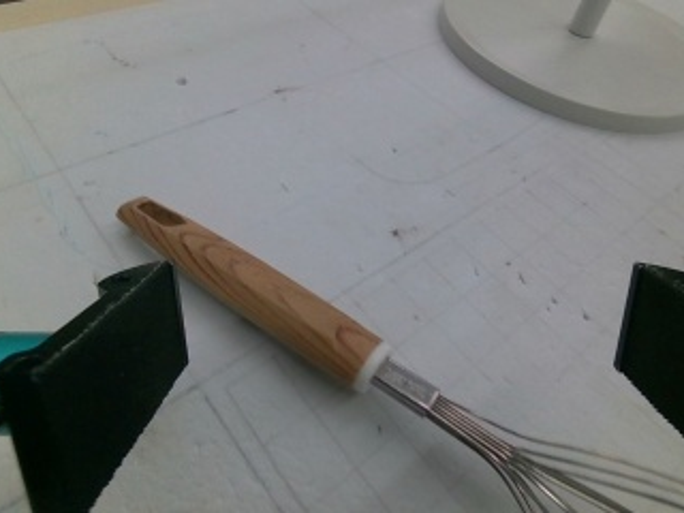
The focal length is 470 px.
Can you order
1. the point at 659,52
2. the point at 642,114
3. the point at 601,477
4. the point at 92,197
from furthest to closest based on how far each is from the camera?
1. the point at 659,52
2. the point at 642,114
3. the point at 92,197
4. the point at 601,477

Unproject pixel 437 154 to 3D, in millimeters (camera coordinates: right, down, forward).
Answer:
(52, -55, 249)

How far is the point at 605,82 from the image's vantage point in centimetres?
30.0

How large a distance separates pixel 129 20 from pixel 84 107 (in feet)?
0.305

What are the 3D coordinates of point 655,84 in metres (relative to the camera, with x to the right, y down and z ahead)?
(0.213, -0.117, 0.306)

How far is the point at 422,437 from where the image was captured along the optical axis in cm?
15.5

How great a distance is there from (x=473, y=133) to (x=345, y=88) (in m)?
0.080

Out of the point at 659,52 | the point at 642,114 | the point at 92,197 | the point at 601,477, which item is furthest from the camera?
the point at 659,52

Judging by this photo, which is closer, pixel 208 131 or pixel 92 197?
pixel 92 197

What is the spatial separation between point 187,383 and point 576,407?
139mm

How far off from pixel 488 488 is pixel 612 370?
2.91 inches

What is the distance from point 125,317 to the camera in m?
0.076

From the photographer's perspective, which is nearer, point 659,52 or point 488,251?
point 488,251

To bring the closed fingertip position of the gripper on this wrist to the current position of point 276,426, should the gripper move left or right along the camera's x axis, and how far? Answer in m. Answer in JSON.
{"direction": "left", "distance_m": 0.034}

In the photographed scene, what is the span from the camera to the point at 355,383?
0.148 metres

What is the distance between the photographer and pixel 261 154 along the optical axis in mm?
232

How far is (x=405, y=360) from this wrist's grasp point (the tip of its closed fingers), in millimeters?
68

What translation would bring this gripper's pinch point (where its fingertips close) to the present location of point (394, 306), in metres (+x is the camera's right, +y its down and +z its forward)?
(0.008, 0.013, 0.073)

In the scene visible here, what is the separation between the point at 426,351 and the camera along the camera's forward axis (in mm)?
175

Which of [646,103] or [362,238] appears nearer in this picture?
[362,238]

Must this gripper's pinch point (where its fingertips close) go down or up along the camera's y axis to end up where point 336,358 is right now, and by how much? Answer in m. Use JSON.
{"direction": "down", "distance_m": 0.025}

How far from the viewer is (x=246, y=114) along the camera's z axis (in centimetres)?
25.1

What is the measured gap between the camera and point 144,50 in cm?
27.7

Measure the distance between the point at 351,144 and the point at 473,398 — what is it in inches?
5.65

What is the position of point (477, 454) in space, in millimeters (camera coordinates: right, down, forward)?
(45, 66, 152)

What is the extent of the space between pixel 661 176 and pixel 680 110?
0.064 metres

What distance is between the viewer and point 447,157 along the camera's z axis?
0.818 feet
